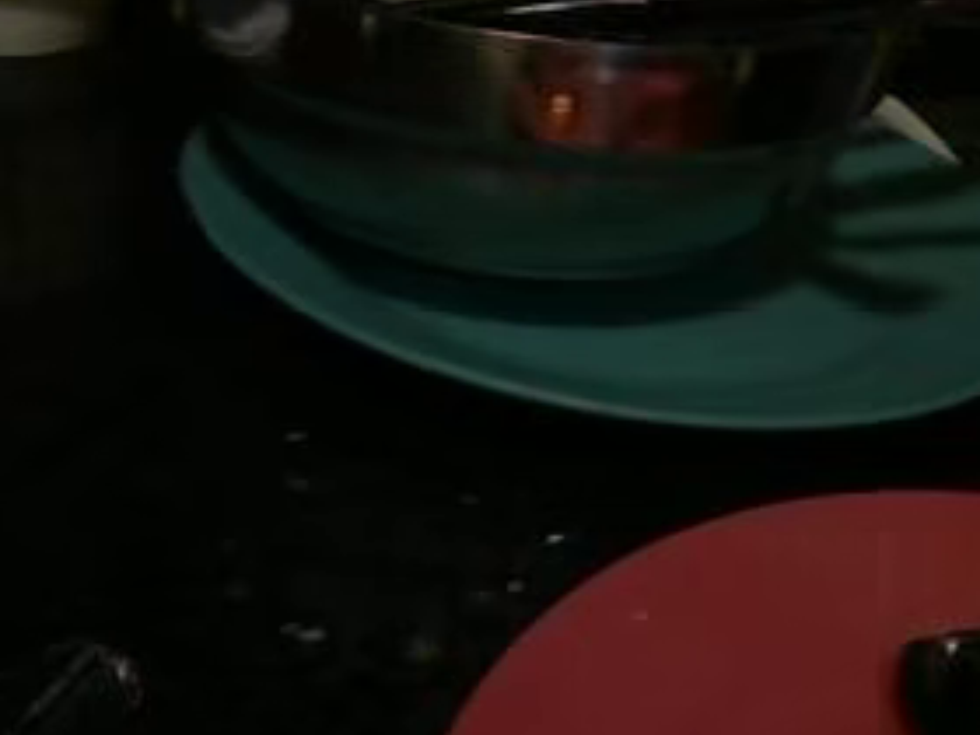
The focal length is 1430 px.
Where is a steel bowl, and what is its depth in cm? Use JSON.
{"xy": [505, 152], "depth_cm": 29.0}
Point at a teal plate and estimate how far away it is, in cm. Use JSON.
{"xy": [901, 299], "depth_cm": 35.7}
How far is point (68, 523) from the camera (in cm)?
26.0
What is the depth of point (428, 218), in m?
0.307
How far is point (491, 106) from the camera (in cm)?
28.3
